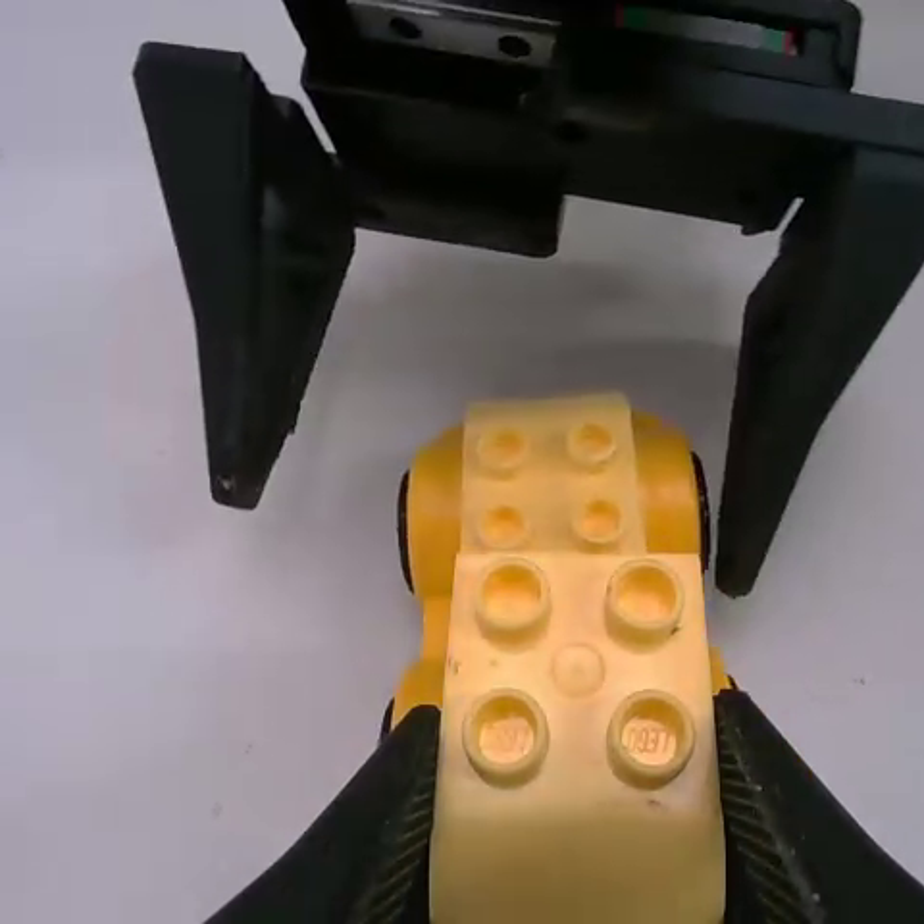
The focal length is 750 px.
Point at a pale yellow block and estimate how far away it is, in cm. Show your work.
Pixel: (578, 807)
Edges: (441, 738), (713, 738)
Size in pixels = 713 − 441 = 272 px
Physical size ≈ 3.0 cm
Distance = focal length × physical size / size in pixels = 750 × 3.0 / 272 = 8.3 cm
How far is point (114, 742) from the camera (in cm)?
15.0
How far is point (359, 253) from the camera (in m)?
0.226
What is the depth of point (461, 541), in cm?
12.0
